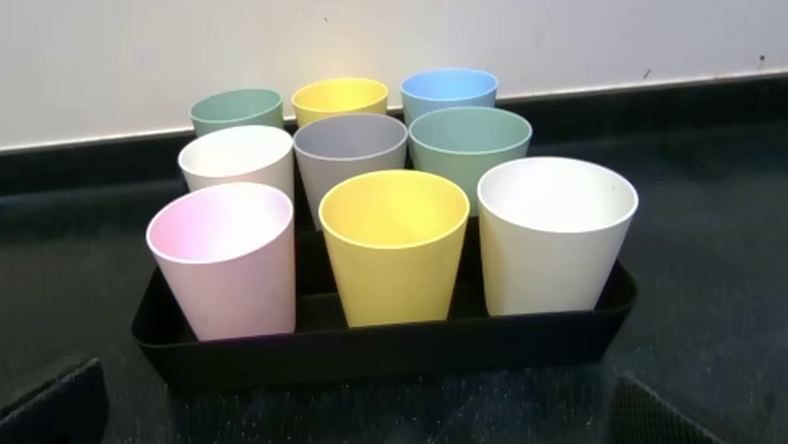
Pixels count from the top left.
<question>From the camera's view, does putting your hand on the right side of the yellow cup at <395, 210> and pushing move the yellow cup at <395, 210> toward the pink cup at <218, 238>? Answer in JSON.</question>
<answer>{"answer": "yes"}</answer>
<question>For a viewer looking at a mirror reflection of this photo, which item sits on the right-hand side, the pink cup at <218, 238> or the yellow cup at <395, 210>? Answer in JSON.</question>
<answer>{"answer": "the pink cup"}</answer>
